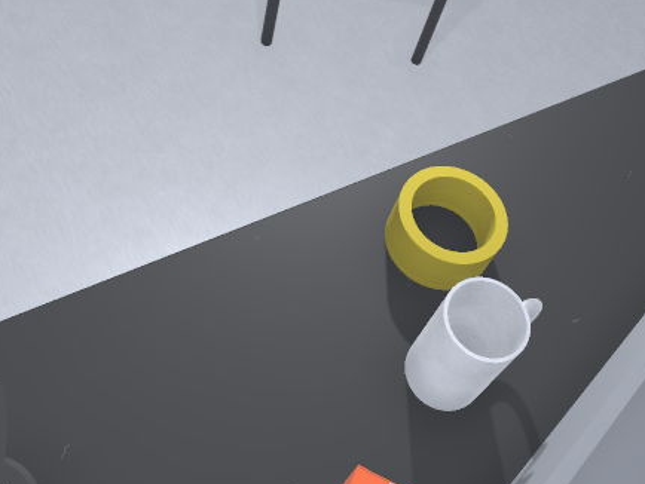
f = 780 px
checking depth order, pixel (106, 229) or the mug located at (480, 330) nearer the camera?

The mug located at (480, 330).

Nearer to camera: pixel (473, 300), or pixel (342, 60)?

Pixel (473, 300).

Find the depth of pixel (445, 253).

64.0 centimeters.

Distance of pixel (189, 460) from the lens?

57.6 centimeters.

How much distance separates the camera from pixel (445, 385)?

58.6 centimeters.

